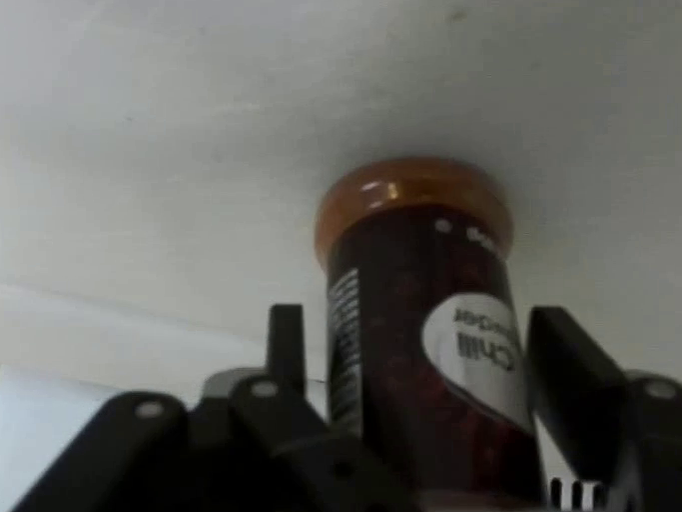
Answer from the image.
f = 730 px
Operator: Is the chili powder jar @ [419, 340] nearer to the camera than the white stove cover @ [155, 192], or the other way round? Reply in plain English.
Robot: Of the white stove cover @ [155, 192] and the chili powder jar @ [419, 340], the lower depth value goes to the chili powder jar.
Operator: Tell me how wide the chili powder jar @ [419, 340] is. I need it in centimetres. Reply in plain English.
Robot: To fit around the chili powder jar @ [419, 340], the fingers should spread 4.2 centimetres.
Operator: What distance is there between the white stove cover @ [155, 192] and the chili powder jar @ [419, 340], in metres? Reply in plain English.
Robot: The straight-line distance between the white stove cover @ [155, 192] and the chili powder jar @ [419, 340] is 0.084 metres.
